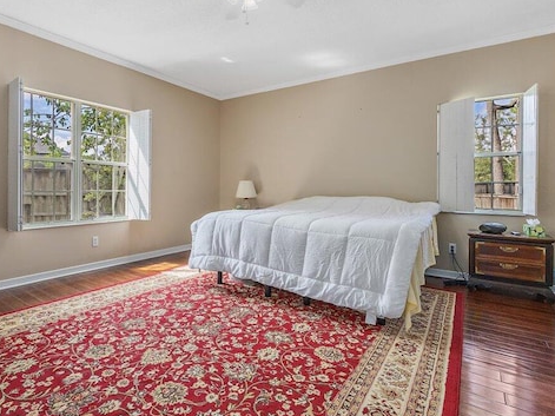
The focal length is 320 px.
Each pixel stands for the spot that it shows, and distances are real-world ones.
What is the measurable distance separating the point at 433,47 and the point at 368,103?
92cm

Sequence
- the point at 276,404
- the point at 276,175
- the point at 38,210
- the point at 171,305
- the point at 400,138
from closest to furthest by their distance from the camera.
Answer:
the point at 276,404
the point at 171,305
the point at 38,210
the point at 400,138
the point at 276,175

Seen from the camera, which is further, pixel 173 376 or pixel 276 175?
pixel 276 175

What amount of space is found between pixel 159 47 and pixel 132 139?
4.09 feet

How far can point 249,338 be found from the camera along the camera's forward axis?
219 centimetres

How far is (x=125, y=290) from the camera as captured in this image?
3.03m

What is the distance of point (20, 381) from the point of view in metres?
1.55

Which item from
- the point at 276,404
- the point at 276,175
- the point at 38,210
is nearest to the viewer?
the point at 276,404

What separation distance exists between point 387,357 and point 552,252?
2.21 m

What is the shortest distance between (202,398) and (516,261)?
322 cm

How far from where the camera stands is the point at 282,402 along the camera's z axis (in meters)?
1.56

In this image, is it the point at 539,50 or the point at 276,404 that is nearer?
the point at 276,404

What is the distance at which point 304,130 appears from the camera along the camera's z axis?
195 inches

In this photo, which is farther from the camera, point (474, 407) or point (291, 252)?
point (291, 252)

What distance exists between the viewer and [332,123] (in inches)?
186

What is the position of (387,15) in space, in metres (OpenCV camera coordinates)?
(1.04, -1.88, 3.20)

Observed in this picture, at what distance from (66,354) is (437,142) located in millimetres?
4231

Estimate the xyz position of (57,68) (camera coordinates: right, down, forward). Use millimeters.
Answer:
(-2516, -1586, 3279)

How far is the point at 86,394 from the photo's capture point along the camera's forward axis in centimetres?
150

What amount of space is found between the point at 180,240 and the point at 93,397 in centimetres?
363

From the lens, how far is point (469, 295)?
11.3ft

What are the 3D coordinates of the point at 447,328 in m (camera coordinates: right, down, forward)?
(1.24, 0.89, 2.57)

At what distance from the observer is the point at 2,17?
2777 mm
